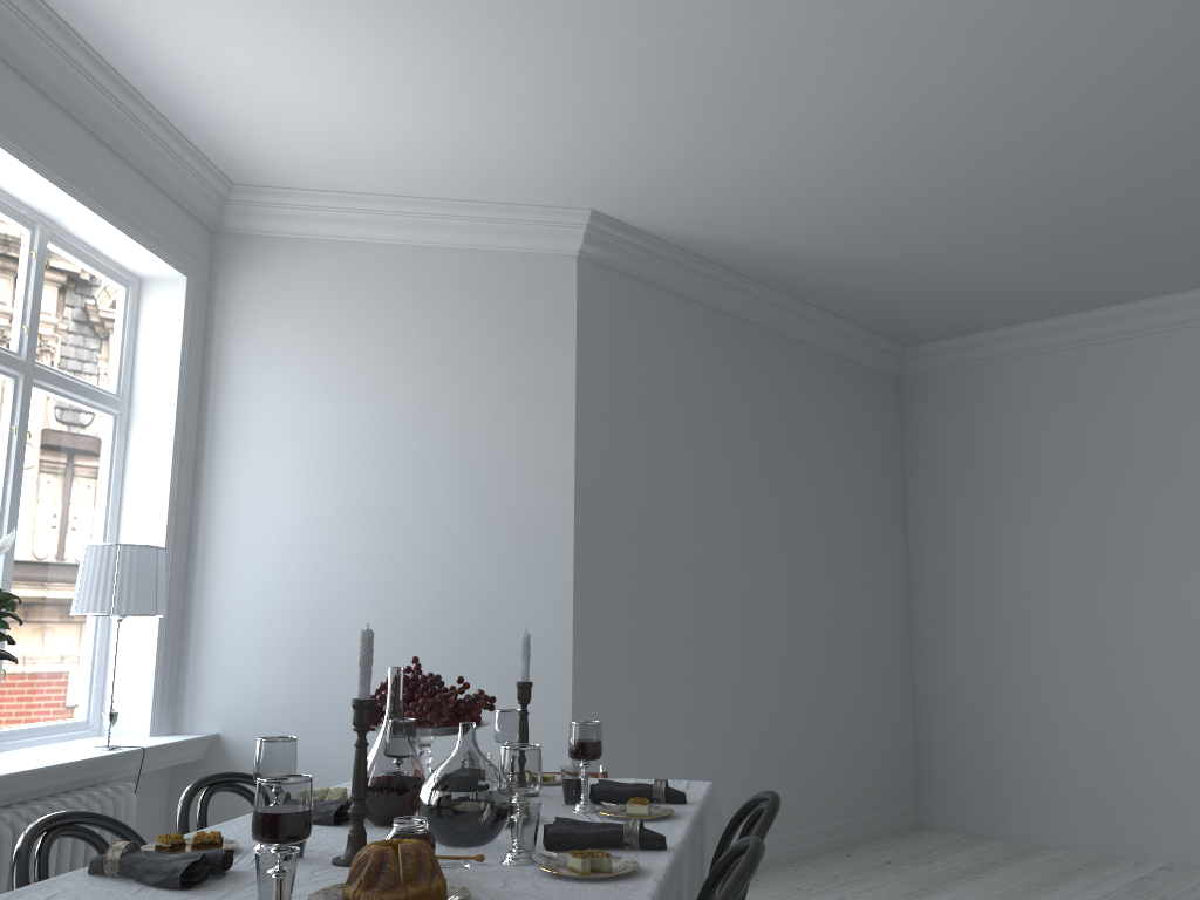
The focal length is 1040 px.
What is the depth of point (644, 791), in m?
2.70
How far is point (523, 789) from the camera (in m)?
1.94
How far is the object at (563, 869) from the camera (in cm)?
189.3
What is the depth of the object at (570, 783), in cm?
265.3
